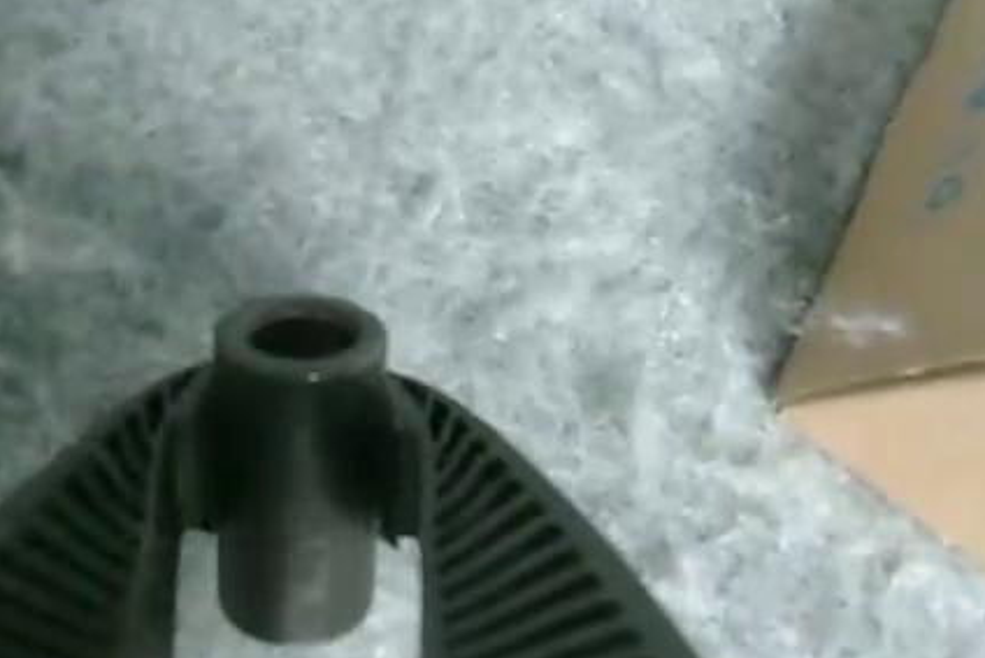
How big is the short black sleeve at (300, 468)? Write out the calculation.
Actual span: about 3.9 cm
Endpoints: (300, 296), (300, 642)
Span in the image = 642 - 296 = 346 px
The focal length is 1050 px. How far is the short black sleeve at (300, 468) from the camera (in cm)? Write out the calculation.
Distance = focal length * actual span / span in the image = 1050 * 3.9 / 346 = 11.8 cm
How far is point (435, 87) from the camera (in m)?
0.175
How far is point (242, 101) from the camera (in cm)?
16.5
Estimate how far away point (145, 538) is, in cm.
9.6
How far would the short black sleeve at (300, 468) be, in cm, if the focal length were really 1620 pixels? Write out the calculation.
Distance = focal length * actual span / span in the image = 1620 * 3.9 / 346 = 18.3 cm
